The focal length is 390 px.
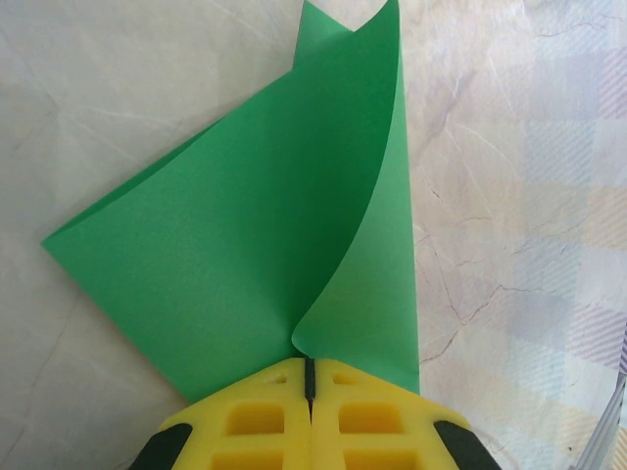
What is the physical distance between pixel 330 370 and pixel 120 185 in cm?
5.5

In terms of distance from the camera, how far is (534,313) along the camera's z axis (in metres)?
0.217

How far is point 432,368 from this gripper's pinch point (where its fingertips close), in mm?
69

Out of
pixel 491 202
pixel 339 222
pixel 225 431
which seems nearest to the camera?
pixel 225 431

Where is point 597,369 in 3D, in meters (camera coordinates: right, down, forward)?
(0.290, 0.134, 0.382)

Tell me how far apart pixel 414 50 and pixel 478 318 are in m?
0.114

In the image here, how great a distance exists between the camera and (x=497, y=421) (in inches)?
7.93

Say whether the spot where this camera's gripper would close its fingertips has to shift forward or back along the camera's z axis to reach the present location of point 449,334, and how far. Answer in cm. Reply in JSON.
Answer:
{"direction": "forward", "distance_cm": 5.6}

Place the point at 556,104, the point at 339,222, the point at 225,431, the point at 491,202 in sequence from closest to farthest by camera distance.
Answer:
the point at 225,431 → the point at 339,222 → the point at 491,202 → the point at 556,104

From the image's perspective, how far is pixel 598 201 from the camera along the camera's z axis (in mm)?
282

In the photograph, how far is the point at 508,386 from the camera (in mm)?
206

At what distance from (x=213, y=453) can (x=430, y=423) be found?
0.035 meters

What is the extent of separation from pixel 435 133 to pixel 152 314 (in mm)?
99

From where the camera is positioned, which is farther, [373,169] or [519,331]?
[519,331]

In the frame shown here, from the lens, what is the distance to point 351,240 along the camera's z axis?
91mm

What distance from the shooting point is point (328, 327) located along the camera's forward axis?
0.301 feet

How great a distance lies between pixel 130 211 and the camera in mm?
61

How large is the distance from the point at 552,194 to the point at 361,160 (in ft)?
0.565

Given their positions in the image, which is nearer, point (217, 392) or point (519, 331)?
point (217, 392)

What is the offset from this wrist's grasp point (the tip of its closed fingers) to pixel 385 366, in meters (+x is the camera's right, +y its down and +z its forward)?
(0.021, 0.002, 0.015)

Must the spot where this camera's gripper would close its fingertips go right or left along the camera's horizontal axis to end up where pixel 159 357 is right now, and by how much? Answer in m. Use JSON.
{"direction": "left", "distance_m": 0.027}

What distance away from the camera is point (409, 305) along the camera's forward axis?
10.9 centimetres

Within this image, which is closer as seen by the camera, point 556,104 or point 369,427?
point 369,427

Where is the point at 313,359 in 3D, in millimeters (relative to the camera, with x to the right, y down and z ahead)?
(1, 28, 87)

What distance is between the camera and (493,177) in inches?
6.08

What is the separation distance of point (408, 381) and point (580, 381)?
0.310 meters

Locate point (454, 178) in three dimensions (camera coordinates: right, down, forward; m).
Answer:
(0.051, -0.020, 0.134)
